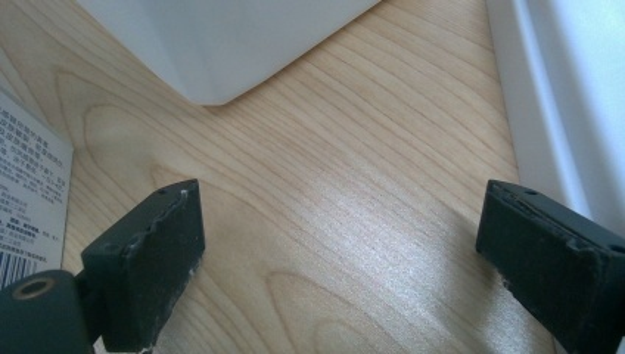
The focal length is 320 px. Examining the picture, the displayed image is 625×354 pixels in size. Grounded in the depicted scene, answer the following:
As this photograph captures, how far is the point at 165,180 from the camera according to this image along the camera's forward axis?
0.112 metres

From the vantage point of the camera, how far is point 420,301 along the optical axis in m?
0.093

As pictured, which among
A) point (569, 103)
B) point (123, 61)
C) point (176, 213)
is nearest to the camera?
point (176, 213)

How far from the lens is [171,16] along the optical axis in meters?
0.084

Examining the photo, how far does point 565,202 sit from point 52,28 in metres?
0.219

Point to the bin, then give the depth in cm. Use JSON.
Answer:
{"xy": [223, 44], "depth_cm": 10.1}

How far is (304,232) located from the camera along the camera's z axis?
10.3 centimetres

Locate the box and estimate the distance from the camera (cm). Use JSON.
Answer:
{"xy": [30, 193], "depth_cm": 9.2}

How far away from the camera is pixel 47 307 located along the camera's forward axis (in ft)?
0.159

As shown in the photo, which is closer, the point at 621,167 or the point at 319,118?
the point at 621,167

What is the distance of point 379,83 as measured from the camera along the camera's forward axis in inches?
5.21

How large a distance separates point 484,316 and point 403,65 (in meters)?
0.099

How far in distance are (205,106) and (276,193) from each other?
4.9cm

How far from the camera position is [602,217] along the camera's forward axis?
0.087m

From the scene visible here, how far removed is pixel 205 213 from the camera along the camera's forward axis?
0.349ft

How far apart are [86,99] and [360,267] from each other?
126mm

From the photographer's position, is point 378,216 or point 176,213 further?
point 378,216

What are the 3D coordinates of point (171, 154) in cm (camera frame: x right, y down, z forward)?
(-5.1, -0.8, 11.7)

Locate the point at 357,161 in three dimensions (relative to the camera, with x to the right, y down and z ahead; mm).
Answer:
(16, -5, 115)
